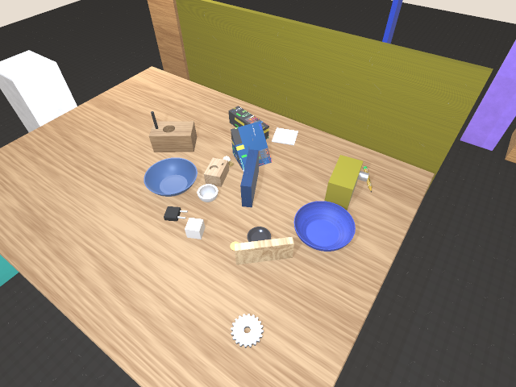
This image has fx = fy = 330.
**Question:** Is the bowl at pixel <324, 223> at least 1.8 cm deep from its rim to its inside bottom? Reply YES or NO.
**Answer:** YES

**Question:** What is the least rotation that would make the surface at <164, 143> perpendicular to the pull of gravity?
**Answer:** 90 deg

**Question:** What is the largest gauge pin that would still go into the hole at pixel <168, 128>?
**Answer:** 3.4 cm

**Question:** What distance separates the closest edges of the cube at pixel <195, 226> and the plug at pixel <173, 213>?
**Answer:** 2.3 cm

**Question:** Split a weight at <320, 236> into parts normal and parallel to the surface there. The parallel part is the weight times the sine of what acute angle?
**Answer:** 0 deg

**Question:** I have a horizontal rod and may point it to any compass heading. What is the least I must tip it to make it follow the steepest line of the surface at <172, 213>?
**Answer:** 2 deg

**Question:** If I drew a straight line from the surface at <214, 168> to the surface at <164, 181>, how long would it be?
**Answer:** 13.7 cm

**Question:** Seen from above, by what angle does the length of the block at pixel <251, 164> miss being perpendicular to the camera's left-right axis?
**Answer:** 8 deg

